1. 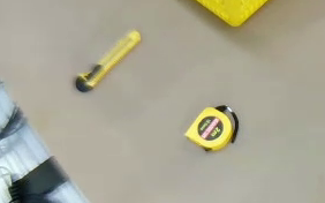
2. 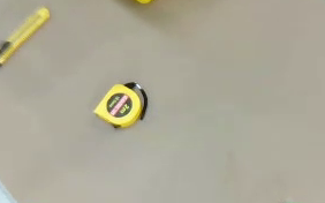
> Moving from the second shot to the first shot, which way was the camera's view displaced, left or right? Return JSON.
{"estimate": "left"}
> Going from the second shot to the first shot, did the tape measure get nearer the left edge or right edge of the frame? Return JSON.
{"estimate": "right edge"}
